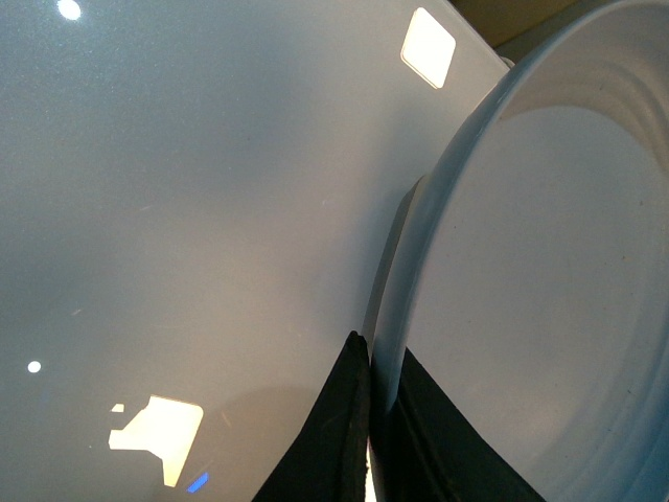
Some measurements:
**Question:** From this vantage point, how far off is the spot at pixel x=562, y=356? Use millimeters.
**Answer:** 159 mm

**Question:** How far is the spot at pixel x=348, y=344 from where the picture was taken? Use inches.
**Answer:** 3.6 in

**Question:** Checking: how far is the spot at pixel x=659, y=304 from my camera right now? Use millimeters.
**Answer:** 179 mm

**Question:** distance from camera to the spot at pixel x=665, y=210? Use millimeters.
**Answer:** 170 mm

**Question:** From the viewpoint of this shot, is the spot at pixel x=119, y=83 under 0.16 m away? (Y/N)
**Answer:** N

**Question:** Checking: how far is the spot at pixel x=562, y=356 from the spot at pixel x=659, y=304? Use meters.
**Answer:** 0.060 m

